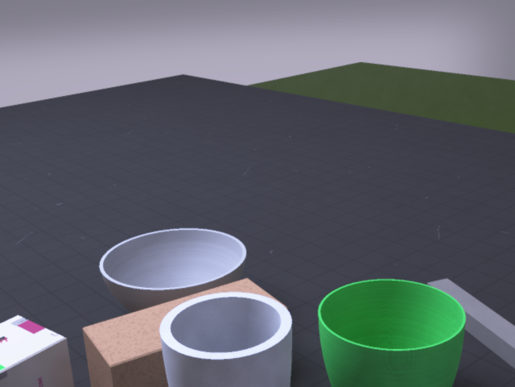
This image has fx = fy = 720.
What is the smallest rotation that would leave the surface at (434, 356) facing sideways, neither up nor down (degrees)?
2
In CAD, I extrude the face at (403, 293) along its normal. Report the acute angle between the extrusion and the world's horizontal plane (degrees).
3
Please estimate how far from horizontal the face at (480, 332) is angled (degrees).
90
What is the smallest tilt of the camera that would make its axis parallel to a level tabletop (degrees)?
19
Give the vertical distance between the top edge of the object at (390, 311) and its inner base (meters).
0.051
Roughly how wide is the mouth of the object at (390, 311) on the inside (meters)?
0.074
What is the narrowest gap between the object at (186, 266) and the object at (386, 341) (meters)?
0.079
